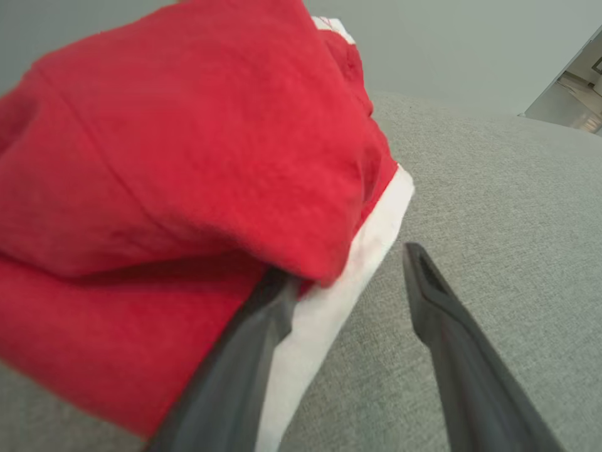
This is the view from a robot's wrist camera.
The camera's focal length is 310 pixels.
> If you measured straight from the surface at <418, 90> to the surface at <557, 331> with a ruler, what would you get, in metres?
0.665
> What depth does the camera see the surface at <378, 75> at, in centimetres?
63.1
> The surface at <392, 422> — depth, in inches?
4.5
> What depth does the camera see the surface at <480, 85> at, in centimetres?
74.3
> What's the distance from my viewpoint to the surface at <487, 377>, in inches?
2.3
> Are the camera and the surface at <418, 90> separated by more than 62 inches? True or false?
false
